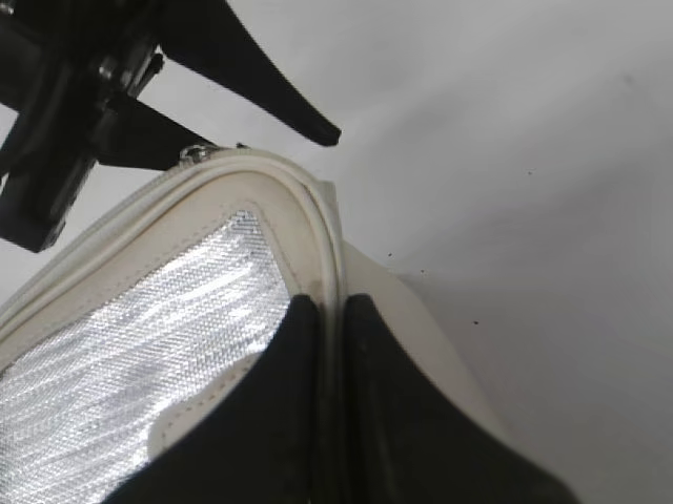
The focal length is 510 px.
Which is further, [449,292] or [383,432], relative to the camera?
[449,292]

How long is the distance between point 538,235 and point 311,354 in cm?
16.4

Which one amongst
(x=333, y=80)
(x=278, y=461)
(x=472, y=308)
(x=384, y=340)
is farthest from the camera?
(x=333, y=80)

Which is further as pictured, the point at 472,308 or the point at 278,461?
the point at 472,308

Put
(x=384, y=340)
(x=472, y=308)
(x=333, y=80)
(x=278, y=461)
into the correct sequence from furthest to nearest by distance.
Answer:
(x=333, y=80)
(x=472, y=308)
(x=384, y=340)
(x=278, y=461)

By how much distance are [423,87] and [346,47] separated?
6.1 centimetres

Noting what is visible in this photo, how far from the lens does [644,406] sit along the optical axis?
189 mm

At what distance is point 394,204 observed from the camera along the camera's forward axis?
0.260 m

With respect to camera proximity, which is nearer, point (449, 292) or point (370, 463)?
point (370, 463)

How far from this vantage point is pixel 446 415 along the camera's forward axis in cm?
7.4

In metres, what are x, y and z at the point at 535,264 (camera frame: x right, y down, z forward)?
(0.085, 0.013, 0.223)

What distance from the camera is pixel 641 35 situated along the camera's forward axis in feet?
0.787

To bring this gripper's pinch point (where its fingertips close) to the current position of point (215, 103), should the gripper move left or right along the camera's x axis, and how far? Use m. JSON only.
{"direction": "left", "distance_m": 0.080}

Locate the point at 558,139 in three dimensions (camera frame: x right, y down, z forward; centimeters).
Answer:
(10.1, -4.3, 23.8)

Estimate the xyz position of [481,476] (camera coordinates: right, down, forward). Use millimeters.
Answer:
(16, 27, 58)

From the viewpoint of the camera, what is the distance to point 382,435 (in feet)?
0.224

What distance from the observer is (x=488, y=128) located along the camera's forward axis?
254 millimetres

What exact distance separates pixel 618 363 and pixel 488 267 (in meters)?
0.062

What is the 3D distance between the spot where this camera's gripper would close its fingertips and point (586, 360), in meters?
0.129

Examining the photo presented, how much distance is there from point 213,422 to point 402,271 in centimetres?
17.9

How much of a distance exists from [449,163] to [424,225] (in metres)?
0.034

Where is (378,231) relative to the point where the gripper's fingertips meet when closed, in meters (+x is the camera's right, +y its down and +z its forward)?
(0.021, -0.026, 0.137)

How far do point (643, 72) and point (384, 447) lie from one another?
23.5cm

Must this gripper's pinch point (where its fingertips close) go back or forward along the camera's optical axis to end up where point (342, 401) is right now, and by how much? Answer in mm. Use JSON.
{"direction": "back", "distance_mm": 27}

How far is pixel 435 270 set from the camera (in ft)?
0.783

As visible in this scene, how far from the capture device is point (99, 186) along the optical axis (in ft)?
1.164

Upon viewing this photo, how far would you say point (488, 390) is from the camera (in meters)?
0.212
